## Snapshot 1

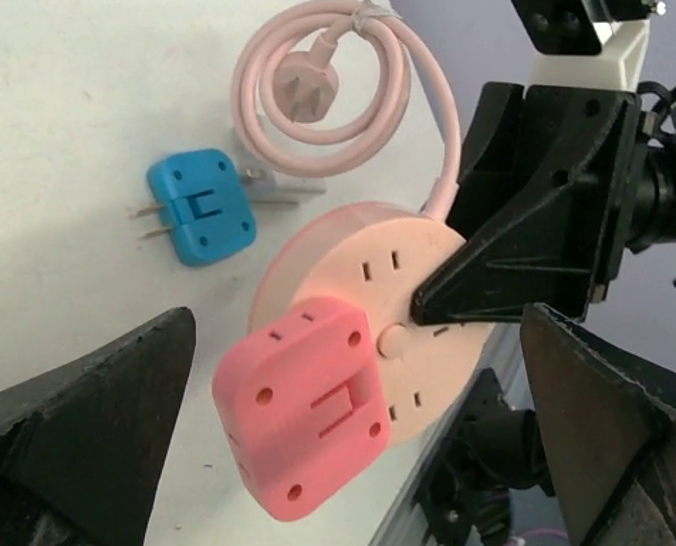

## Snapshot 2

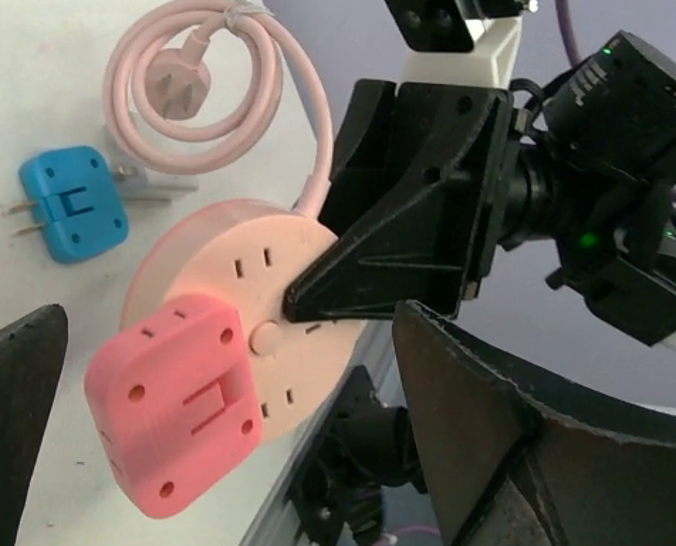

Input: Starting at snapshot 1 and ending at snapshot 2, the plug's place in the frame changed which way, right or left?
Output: Left.
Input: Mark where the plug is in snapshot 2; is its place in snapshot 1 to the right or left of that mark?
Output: Right.
